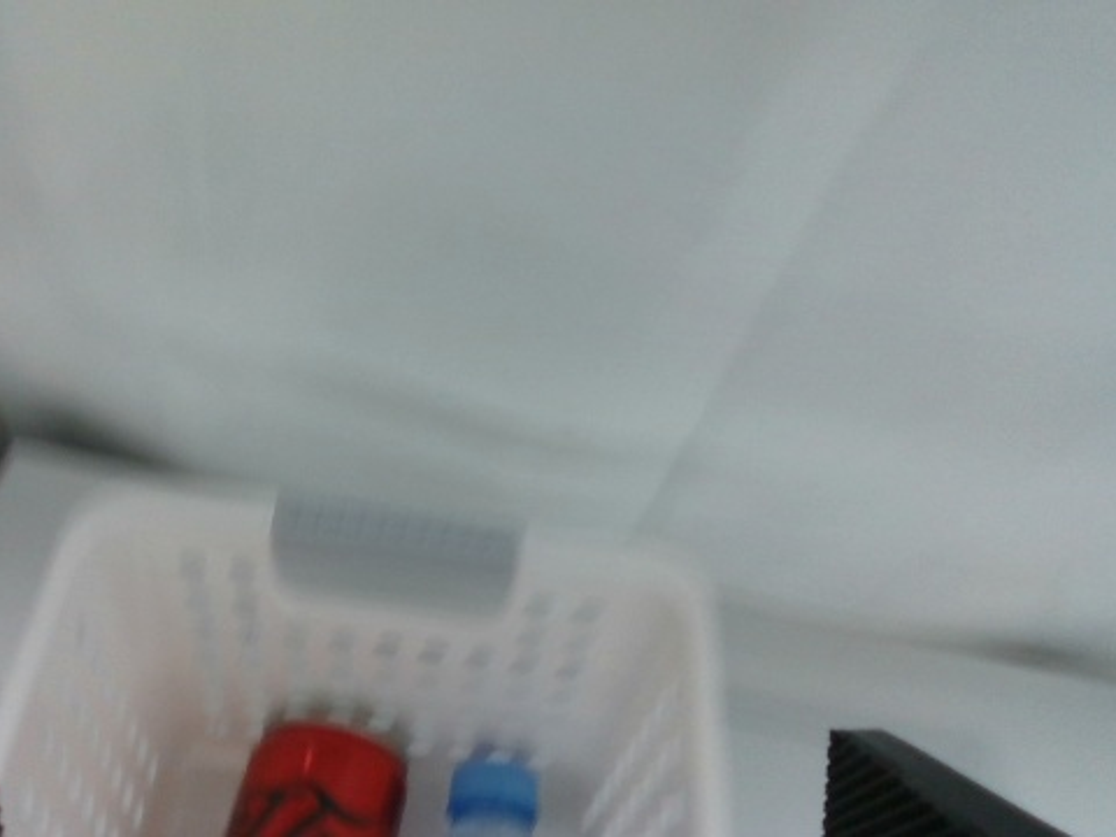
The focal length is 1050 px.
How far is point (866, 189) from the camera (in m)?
0.25
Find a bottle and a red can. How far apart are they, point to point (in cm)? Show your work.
Bottle: pixel (494, 787), depth ≈ 36.7 cm
Red can: pixel (322, 789), depth ≈ 35.0 cm
Offset across the image ≈ 5.8 cm
Depth offset = 36.7 − 35.0 = 1.7 cm
Distance = √(offset across the image² + depth offset²) = √(5.8² + 1.7²) = 6.0 cm
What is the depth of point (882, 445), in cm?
34.3
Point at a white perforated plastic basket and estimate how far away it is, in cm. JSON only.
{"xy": [203, 628], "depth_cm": 34.0}
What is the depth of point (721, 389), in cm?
32.8
